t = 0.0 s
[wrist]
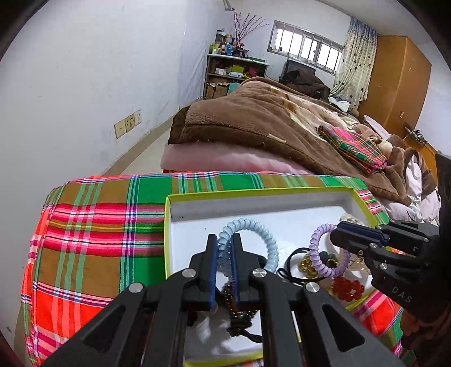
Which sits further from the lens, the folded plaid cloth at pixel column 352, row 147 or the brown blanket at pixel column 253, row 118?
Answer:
The folded plaid cloth.
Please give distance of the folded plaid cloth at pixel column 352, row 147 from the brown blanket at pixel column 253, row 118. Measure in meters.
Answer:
0.455 m.
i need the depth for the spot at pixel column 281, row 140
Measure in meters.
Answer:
0.327 m.
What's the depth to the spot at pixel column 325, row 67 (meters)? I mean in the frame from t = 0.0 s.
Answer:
1.608 m.
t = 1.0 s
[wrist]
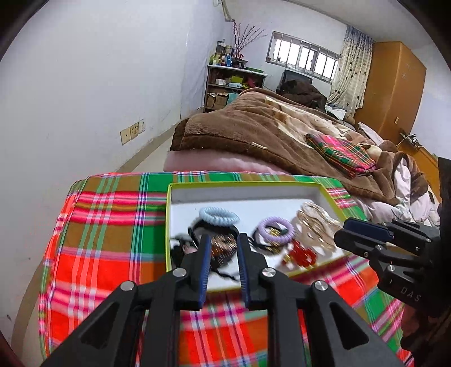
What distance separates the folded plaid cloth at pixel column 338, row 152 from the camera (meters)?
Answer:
0.591 m.
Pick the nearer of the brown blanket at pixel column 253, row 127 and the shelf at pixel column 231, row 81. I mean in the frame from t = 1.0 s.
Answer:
The brown blanket.
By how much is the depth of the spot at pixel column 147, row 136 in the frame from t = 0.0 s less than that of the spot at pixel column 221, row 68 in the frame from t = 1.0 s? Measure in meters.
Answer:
0.607 m.
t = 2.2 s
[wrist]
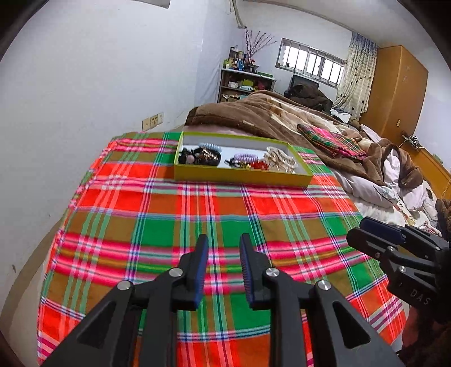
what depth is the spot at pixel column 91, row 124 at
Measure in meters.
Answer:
0.651 m.
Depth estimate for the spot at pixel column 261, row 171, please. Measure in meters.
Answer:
0.302 m.
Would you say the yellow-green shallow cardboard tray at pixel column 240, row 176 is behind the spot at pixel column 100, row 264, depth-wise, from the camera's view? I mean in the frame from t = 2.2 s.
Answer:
Yes.
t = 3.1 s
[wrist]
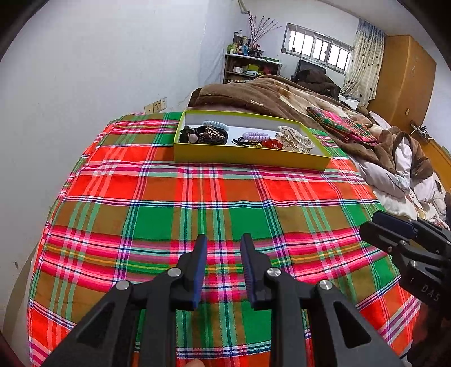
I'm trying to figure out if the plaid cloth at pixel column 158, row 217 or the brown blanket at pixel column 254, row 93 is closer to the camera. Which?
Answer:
The plaid cloth.
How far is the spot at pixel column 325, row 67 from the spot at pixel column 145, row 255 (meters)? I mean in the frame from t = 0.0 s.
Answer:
2.793 m.
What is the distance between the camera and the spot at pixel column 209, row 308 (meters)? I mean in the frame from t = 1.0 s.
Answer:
0.154 m.
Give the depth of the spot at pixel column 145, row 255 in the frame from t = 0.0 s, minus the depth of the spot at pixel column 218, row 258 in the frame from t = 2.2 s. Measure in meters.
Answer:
-0.056 m.
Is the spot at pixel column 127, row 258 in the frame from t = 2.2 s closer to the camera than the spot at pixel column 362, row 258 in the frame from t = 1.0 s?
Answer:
Yes.
